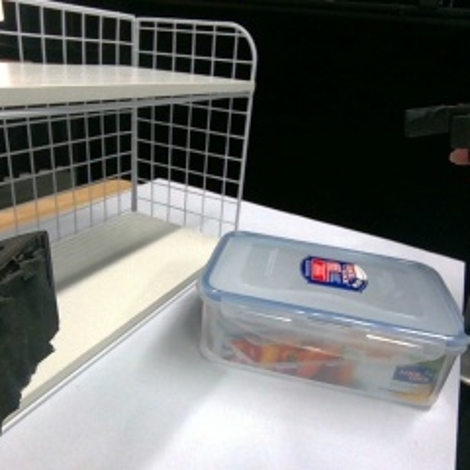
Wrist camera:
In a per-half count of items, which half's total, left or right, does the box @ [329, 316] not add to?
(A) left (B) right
(A)
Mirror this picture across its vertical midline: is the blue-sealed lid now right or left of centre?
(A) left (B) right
(A)
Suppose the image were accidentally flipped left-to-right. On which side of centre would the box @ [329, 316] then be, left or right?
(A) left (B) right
(A)
